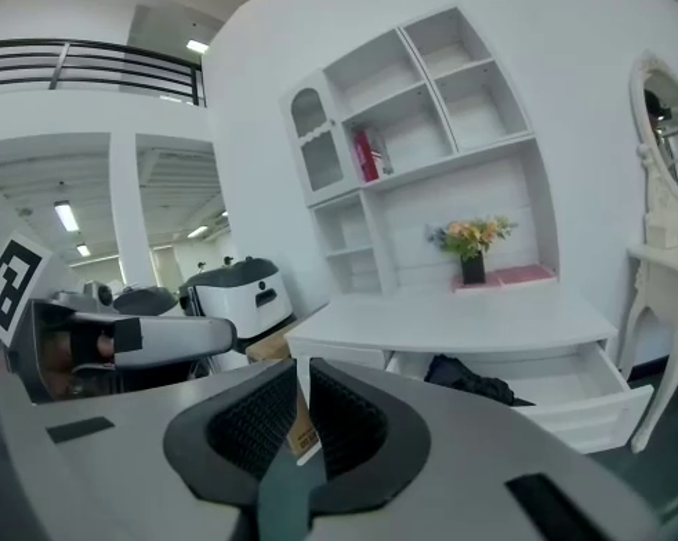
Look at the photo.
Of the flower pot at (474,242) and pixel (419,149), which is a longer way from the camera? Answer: Pixel (419,149)
